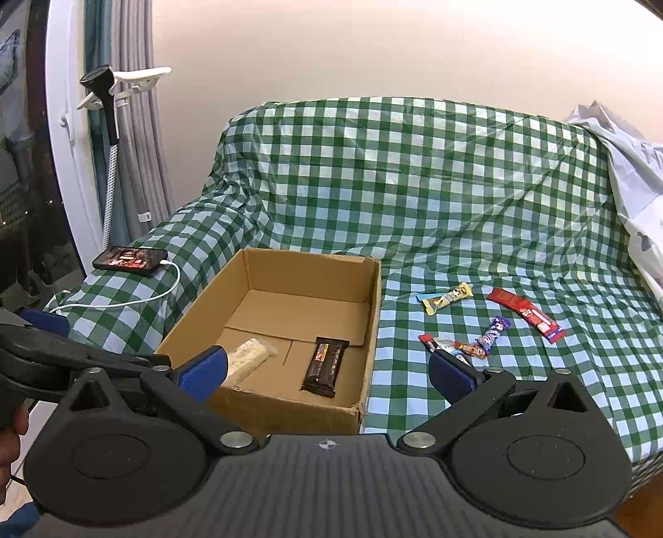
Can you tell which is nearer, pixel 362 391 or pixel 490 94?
pixel 362 391

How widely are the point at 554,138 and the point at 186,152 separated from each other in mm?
1294

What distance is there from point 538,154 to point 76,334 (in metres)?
1.132

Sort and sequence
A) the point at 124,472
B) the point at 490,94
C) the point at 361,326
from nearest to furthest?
1. the point at 124,472
2. the point at 361,326
3. the point at 490,94

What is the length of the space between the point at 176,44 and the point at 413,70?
876 mm

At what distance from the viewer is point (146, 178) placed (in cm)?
98.3

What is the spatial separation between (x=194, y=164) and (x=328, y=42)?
683mm

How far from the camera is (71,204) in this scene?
879 mm

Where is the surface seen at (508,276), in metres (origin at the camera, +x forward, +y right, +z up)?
(0.725, 0.476, 0.002)

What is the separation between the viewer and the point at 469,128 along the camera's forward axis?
71.8 centimetres

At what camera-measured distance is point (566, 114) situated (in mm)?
710

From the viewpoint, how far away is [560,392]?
70 millimetres

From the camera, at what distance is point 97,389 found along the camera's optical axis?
0.069m

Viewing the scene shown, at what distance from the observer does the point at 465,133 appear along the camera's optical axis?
0.724 m

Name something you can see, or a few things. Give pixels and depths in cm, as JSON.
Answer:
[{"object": "cream bar", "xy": [446, 299], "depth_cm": 64.1}]

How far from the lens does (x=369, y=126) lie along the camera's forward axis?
770 mm

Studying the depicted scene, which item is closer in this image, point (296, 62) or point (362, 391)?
point (362, 391)

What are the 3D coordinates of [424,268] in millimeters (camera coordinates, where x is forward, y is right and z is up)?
(766, 243, 23)
